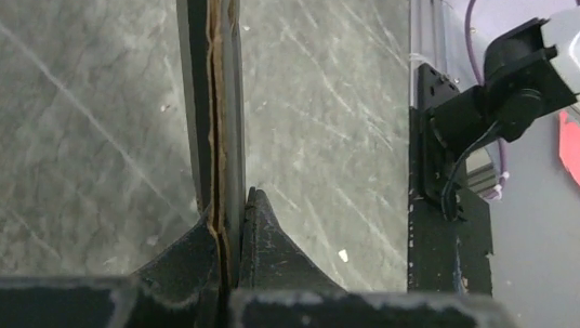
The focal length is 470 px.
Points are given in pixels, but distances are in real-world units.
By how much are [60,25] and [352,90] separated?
0.28m

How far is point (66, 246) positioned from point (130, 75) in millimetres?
130

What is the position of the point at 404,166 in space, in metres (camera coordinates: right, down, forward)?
(0.115, 0.002, 0.483)

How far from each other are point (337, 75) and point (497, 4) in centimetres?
39.2

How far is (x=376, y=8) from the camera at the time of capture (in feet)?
1.94

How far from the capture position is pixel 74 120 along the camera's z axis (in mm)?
287

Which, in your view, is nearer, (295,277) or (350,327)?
(350,327)

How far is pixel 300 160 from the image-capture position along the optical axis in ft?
1.30

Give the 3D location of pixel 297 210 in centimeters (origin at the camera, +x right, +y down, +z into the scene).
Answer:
(0.5, 3.6, 37.1)

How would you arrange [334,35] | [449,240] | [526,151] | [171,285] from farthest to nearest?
1. [526,151]
2. [334,35]
3. [449,240]
4. [171,285]

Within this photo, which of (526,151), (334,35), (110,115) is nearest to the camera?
(110,115)

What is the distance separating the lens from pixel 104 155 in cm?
29.1

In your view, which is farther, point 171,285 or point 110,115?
point 110,115

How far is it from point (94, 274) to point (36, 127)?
0.311ft

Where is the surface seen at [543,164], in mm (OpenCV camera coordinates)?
(369, -1, 698)

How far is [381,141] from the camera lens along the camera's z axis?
0.48 m

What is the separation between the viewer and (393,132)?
1.631 feet

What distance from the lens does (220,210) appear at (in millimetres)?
101

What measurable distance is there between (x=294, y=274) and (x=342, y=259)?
11.99 inches

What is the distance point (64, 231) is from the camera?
0.847 feet

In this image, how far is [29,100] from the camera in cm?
27.5

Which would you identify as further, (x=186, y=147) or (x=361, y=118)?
(x=361, y=118)

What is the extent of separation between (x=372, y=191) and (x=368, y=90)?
123 millimetres
